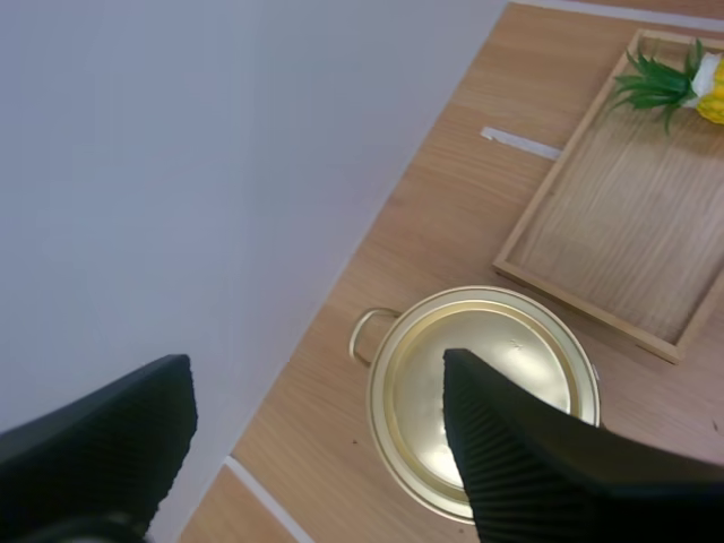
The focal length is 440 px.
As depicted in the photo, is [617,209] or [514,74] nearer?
[617,209]

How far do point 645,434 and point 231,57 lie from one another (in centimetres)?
40.3

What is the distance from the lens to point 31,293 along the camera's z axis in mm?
248

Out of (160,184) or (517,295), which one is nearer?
(160,184)

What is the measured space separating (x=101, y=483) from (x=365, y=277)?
40.0 centimetres

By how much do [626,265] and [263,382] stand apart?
14.44 inches

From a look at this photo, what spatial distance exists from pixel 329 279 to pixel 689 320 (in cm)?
32.4

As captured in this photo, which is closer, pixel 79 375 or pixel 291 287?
pixel 79 375

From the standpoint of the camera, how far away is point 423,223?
466 mm

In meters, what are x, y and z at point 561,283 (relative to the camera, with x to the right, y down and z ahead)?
(0.168, 0.012, 0.385)

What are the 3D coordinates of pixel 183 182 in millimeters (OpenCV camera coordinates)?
(-123, -58, 291)

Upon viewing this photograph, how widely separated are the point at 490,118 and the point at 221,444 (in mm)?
449

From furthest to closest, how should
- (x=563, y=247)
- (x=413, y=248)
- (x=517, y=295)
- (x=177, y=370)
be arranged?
(x=413, y=248)
(x=563, y=247)
(x=517, y=295)
(x=177, y=370)

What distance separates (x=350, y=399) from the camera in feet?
1.451

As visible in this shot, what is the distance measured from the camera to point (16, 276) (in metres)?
0.237

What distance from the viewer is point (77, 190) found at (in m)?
0.242

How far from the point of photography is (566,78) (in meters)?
0.445

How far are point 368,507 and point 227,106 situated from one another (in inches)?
14.17

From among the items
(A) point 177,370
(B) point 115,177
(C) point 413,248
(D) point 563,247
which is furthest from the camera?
(C) point 413,248

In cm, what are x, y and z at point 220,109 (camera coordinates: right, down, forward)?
(-9.8, -10.6, 28.7)

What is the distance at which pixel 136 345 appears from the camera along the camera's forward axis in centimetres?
32.0

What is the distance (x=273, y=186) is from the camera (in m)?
0.354

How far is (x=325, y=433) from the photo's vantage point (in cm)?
44.3
